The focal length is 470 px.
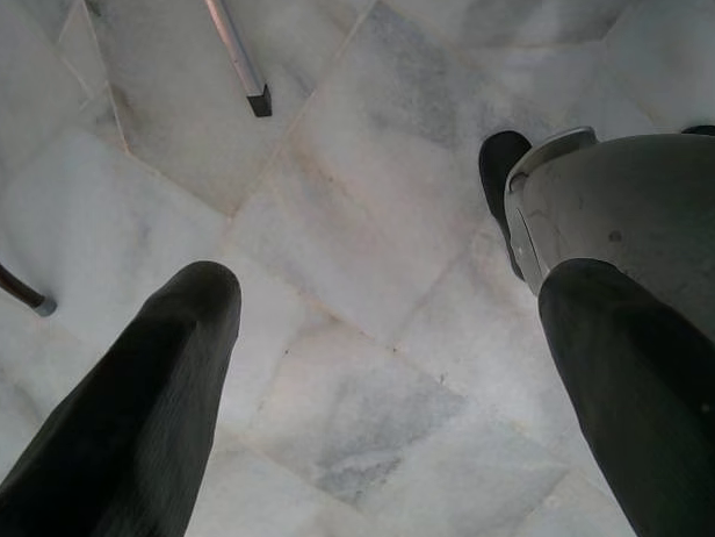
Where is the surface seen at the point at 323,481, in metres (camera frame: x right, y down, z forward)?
(-0.049, 0.310, 0.675)

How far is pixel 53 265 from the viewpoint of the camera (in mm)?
648

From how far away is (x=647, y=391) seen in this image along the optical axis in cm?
6.6

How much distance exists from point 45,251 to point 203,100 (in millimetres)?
312

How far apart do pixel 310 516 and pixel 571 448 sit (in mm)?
385

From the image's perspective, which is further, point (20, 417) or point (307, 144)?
point (20, 417)

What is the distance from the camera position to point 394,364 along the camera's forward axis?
627mm

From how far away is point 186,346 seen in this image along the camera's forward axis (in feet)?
0.224

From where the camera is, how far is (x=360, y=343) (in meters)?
0.626

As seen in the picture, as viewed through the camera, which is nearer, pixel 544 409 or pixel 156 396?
pixel 156 396

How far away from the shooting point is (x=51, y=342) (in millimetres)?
674

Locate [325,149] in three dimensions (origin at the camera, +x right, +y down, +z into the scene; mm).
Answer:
(-39, -147, 578)

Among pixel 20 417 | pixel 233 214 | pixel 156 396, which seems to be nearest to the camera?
pixel 156 396

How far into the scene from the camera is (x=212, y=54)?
56.5 cm

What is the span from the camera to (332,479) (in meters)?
0.673

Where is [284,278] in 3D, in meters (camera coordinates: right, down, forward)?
(-0.095, 0.014, 0.619)

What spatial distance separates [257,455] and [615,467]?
67.4 cm

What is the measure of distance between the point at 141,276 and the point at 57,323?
6.04 inches

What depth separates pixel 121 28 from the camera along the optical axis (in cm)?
57.0

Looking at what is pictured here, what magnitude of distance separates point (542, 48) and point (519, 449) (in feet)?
1.665

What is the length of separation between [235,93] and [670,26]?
499mm

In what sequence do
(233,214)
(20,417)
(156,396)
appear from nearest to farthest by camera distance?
(156,396) → (233,214) → (20,417)
